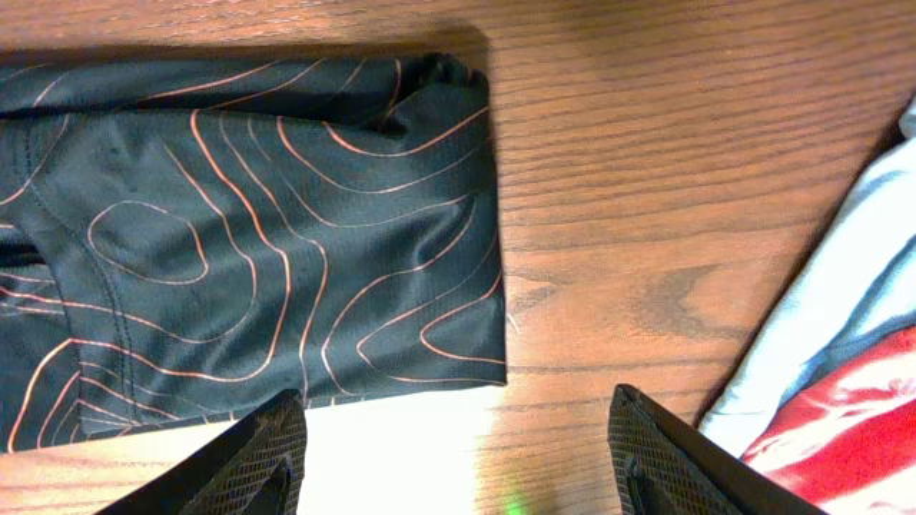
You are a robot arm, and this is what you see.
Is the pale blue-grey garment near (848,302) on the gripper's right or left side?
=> right
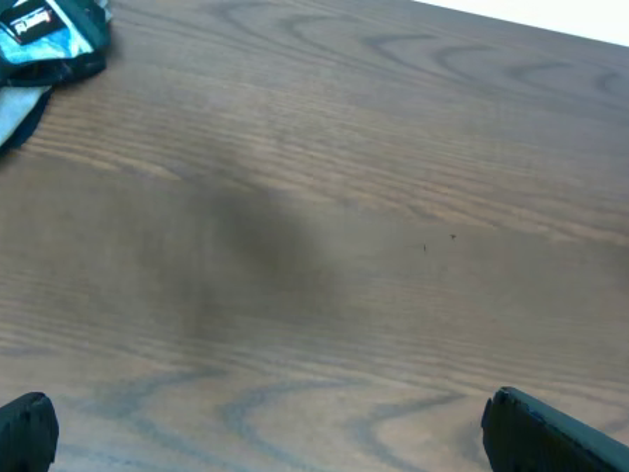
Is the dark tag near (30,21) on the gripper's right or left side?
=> left
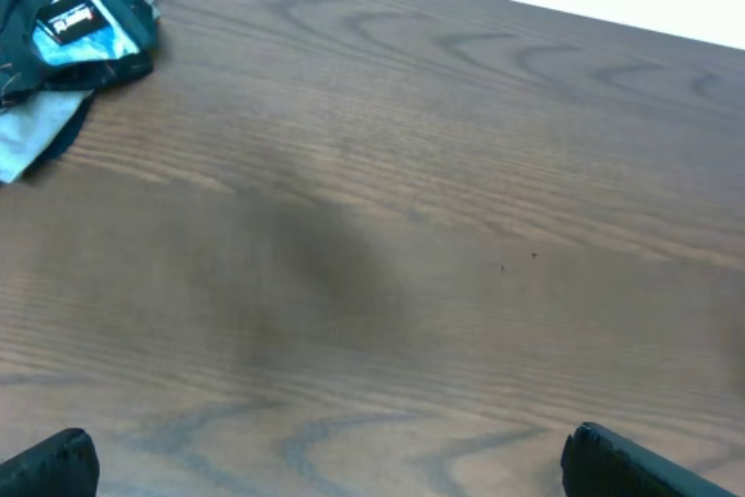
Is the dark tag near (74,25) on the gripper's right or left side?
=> left
